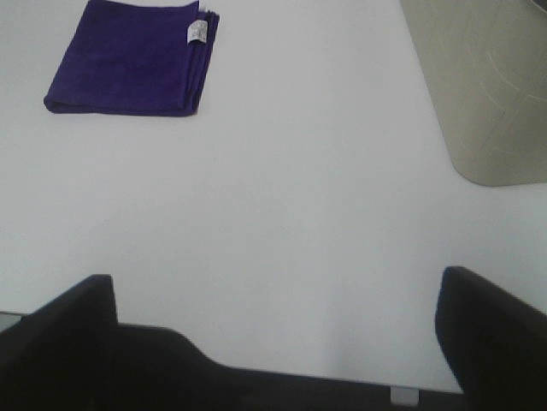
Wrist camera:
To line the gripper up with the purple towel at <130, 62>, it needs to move 153 millimetres to the left.
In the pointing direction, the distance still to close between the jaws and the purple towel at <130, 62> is 407 millimetres.
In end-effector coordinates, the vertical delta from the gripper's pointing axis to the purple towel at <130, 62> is 35 millimetres up.
